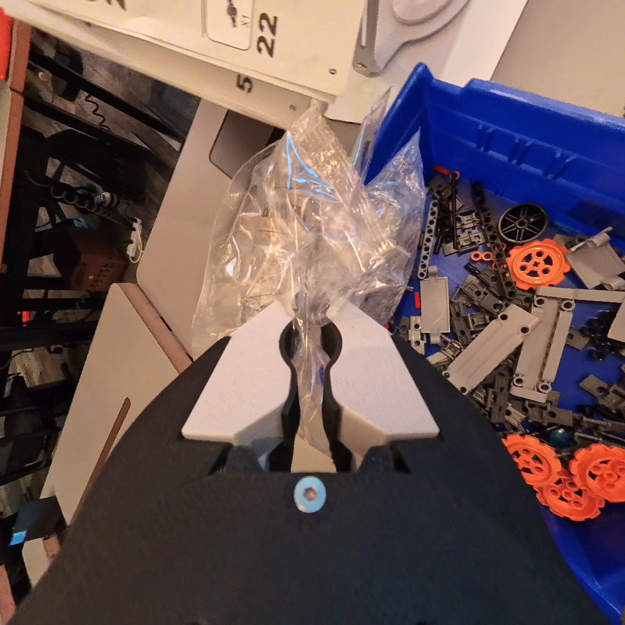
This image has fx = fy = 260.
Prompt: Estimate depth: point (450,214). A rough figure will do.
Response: 24 centimetres

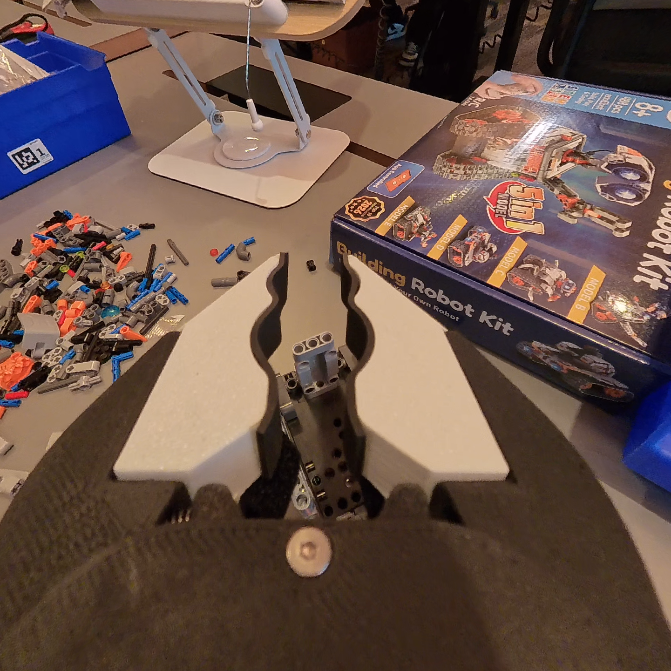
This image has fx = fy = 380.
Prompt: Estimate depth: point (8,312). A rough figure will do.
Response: 32 centimetres

